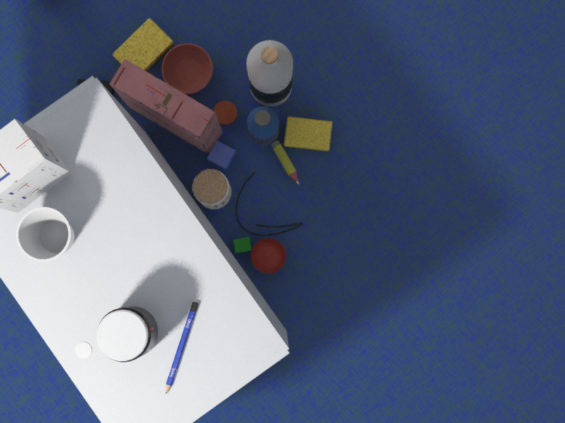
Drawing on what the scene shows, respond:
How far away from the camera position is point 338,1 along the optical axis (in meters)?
2.271

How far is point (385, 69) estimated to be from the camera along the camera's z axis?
2262 millimetres

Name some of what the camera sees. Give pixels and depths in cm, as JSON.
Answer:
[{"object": "jar", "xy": [212, 189], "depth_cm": 211.1}, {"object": "block", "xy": [242, 244], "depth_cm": 220.8}]

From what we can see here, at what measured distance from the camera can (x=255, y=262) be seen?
7.154ft

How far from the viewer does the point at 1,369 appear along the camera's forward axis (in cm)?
221.9

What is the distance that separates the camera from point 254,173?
7.362 feet

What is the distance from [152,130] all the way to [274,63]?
1.296ft

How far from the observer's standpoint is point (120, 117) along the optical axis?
1.646 m

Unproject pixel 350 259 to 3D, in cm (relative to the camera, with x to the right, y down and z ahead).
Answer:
(14.1, 9.9, 223.5)

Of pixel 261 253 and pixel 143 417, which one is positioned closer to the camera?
pixel 143 417

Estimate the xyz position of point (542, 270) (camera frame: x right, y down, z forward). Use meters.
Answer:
(0.538, 0.122, 2.235)

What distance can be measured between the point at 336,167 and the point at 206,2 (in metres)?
0.443

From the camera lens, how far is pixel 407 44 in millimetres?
2265

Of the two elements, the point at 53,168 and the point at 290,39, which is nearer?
the point at 53,168

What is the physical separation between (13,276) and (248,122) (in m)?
0.657

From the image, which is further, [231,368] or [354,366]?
[354,366]

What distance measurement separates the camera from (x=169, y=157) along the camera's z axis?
2248mm

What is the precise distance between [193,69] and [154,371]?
2.737ft
